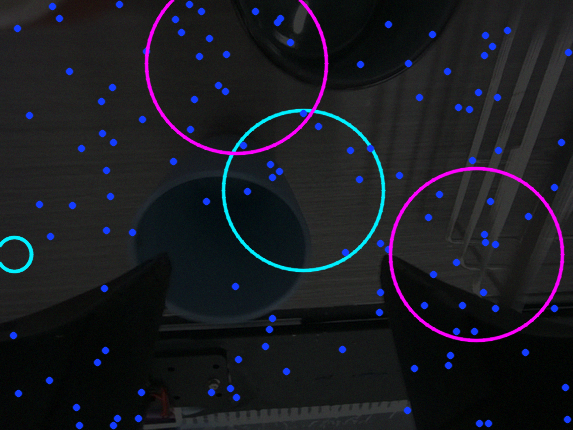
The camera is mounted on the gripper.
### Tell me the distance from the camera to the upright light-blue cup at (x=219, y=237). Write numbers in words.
two hundred fifteen millimetres

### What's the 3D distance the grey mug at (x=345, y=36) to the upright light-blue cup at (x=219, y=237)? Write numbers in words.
one hundred forty-one millimetres

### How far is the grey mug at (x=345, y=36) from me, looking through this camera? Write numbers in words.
two hundred six millimetres

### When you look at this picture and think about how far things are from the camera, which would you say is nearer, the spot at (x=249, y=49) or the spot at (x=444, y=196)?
the spot at (x=249, y=49)

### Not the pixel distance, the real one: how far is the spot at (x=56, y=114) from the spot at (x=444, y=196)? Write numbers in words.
two hundred seventy-three millimetres

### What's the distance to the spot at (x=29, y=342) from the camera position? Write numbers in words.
sixty-three millimetres

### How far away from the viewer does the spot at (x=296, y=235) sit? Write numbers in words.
one hundred sixty-nine millimetres

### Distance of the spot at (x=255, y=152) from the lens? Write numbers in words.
one hundred ninety-one millimetres

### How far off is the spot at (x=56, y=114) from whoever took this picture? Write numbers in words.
two hundred fourteen millimetres

